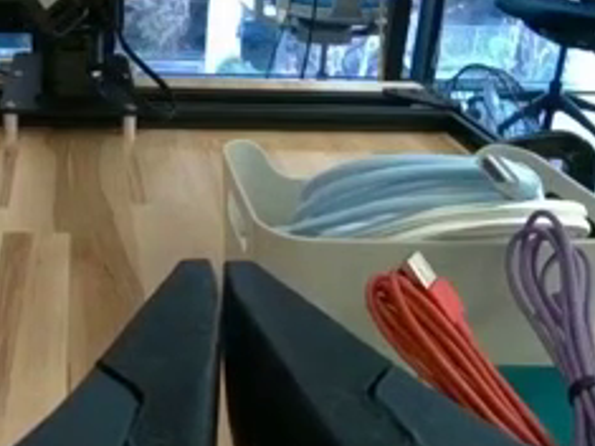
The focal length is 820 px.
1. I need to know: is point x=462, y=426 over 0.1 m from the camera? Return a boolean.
false
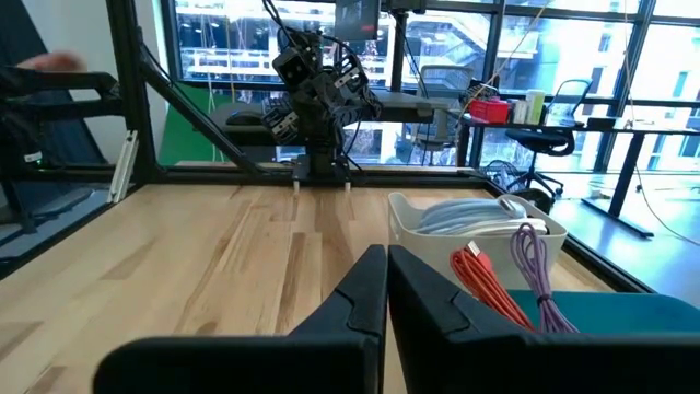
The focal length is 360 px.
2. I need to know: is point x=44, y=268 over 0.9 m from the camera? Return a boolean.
false
